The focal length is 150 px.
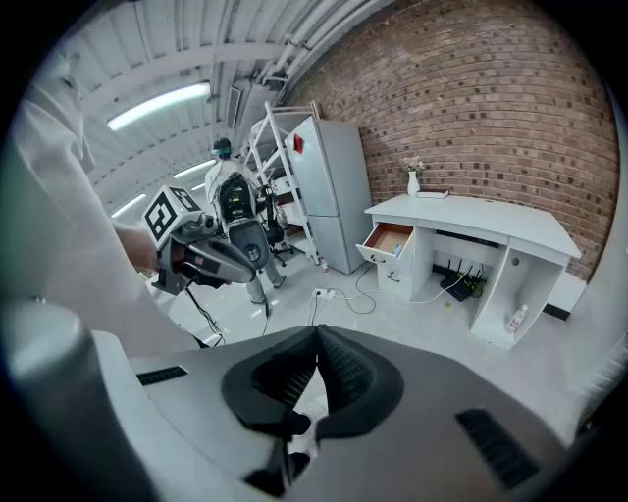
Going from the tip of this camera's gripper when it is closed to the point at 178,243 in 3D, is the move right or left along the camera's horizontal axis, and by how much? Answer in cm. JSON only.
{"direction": "left", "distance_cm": 19.5}

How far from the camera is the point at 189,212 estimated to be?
18.6cm

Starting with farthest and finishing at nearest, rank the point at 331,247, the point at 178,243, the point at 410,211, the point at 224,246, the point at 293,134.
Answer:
1. the point at 331,247
2. the point at 293,134
3. the point at 410,211
4. the point at 224,246
5. the point at 178,243

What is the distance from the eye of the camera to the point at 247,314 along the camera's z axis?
1601 millimetres

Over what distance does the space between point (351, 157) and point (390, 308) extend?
1.498m

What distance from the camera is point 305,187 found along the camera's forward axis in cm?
156.4

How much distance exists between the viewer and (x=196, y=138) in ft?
8.037

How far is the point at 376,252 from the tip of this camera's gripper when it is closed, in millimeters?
912

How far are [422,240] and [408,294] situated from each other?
0.485 metres

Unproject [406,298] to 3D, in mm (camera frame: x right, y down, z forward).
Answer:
(818, 430, 1168)

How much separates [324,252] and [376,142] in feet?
4.688

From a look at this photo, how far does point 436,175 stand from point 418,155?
0.245 metres

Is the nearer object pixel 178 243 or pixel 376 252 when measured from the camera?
pixel 178 243

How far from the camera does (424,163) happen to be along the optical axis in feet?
3.376

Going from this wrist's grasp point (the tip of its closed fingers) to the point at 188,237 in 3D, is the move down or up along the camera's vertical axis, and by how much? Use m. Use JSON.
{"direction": "up", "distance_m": 0.072}

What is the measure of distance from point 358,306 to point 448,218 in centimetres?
103.1

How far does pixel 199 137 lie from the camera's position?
2.474 meters

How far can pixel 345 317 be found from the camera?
1.255 m

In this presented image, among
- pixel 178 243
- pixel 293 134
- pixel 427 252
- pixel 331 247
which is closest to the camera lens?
pixel 178 243

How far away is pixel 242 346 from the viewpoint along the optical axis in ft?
0.237

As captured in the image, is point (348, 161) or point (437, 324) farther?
point (348, 161)

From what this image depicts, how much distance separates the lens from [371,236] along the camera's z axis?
1.108 metres

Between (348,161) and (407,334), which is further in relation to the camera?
(348,161)

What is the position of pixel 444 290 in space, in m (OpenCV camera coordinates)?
(1.215, 0.377, 1.099)

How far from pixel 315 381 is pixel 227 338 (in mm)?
1083

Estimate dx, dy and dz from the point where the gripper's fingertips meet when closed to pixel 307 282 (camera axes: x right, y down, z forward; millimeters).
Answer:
(-94, 359, 1748)

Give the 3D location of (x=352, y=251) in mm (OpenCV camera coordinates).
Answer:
(428, 9, 1665)
